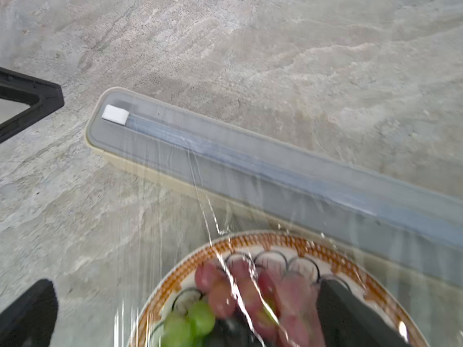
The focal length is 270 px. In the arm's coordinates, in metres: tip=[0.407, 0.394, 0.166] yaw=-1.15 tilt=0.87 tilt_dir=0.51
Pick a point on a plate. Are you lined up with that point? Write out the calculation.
Plate: at (283, 237)
Going straight down, the gripper lands at: (208, 279)
Offset right in the picture ≈ 0.057 m
Offset up in the picture ≈ 0.027 m
Picture right, in the arm's axes = (cos(yaw), sin(yaw)) = (cos(-1.15), sin(-1.15)) = (0.408, -0.913)
Picture up, in the arm's axes = (-sin(yaw), cos(yaw)) = (0.913, 0.408)
Move = offset right × picture right + offset up × picture up = 0.057 × (0.408, -0.913) + 0.027 × (0.913, 0.408) = (0.048, -0.041) m
New position = tip + move = (0.407, 0.394) + (0.048, -0.041) = (0.455, 0.353) m
Length of the move = √(0.048² + (-0.041)²) = 0.063 m
Lined up (within 0.02 m)? 0.063 ≥ 0.02, so no
